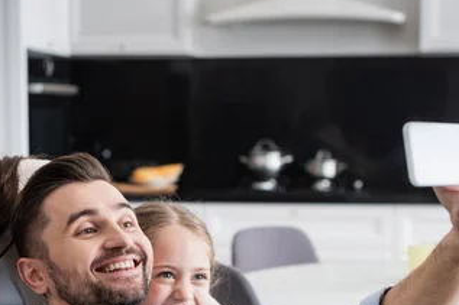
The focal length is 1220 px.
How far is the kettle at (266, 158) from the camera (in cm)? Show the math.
Edges: (252, 146), (282, 170)
Actual span ≈ 19.0 cm
Span in the image = √((282 − 252)² + (170 − 146)²) = 38 px
Distance = focal length × actual span / span in the image = 1220 × 19.0 / 38 = 610.0 cm
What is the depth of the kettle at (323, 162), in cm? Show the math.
Edges: (309, 159), (335, 178)
Actual span ≈ 15.7 cm
Span in the image = √((335 − 309)² + (178 − 159)²) = 32 px
Distance = focal length × actual span / span in the image = 1220 × 15.7 / 32 = 598.6 cm
